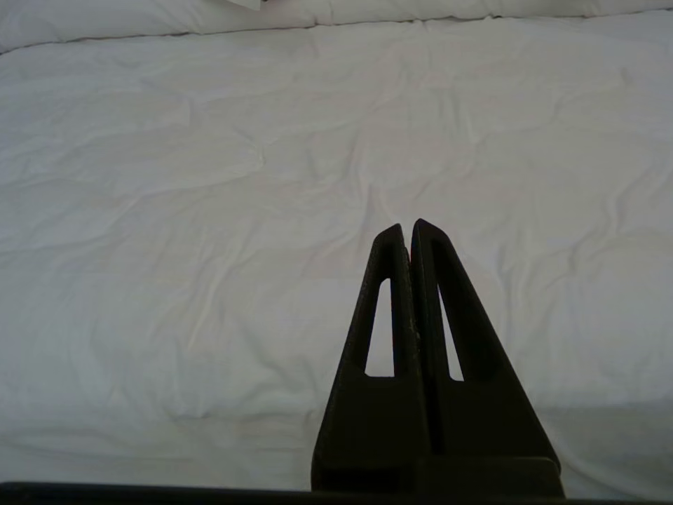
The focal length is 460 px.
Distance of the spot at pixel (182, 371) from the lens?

That's 41.4 cm.

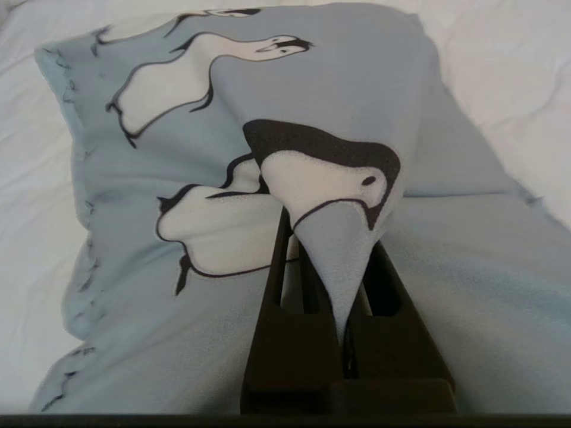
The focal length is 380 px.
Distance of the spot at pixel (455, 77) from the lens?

That's 66.0 cm.

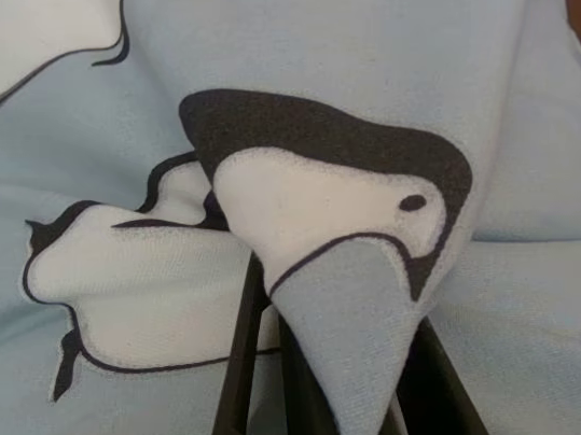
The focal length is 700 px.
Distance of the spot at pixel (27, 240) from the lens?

That's 16.2 cm.

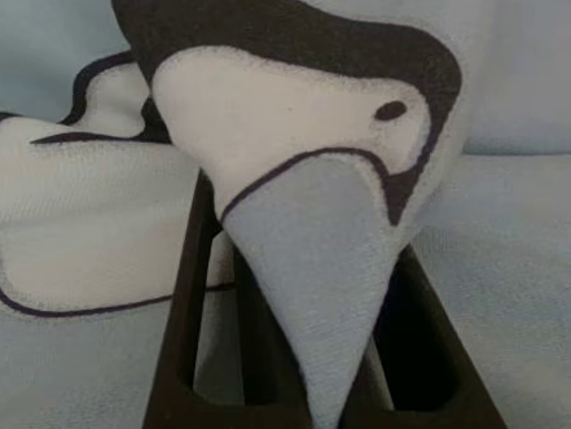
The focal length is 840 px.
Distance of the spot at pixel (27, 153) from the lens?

That's 14.9 cm.

